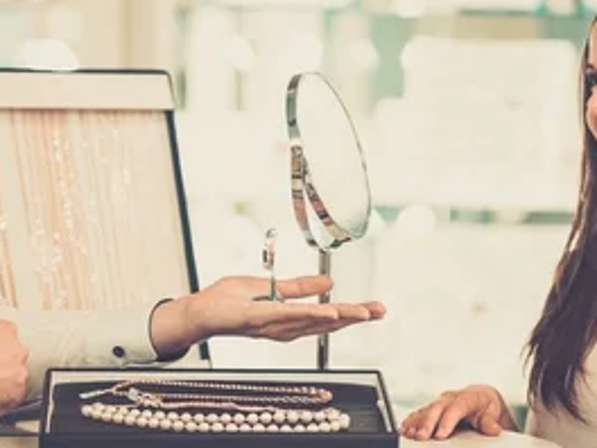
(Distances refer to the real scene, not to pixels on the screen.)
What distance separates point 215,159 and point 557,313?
5.95 feet

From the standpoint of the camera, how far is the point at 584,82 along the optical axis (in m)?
2.48

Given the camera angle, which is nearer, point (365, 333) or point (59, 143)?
point (59, 143)

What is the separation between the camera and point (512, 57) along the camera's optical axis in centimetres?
410

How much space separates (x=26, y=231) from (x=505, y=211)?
63.3 inches

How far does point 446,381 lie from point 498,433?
1.86 m

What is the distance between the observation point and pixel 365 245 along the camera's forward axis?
13.7 feet

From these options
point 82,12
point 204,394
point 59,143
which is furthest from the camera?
point 82,12

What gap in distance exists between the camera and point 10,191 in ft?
8.97

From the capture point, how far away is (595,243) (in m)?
2.44

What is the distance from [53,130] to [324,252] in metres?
0.58

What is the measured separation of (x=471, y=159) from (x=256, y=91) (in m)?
0.48

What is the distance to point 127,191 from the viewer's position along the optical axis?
2838 millimetres

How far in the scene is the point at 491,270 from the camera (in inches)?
162

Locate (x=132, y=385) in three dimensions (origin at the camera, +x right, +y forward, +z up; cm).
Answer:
(-19, 221, -19)

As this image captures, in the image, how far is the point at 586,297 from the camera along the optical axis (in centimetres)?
238

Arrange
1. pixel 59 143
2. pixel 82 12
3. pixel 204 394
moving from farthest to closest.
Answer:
pixel 82 12 → pixel 59 143 → pixel 204 394

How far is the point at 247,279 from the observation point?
2399 mm

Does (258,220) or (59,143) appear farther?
(258,220)

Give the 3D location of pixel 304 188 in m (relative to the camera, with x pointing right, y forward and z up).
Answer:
(0.01, 2.29, 0.04)

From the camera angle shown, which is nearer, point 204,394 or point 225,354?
point 204,394

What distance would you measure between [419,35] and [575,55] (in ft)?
1.10

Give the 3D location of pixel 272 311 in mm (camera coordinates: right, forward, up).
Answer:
(-31, 2318, -105)
